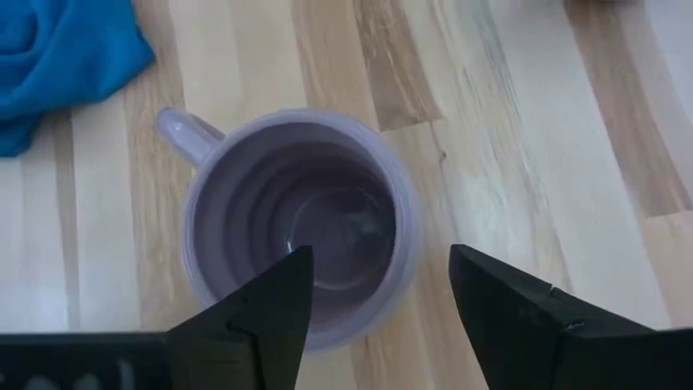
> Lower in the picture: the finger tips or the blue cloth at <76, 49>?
the finger tips
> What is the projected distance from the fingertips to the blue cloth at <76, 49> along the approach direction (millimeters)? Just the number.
174
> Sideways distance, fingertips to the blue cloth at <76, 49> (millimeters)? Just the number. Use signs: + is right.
-206
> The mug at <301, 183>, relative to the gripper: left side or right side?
left
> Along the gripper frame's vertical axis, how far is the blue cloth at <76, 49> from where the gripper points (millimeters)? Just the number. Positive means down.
-67
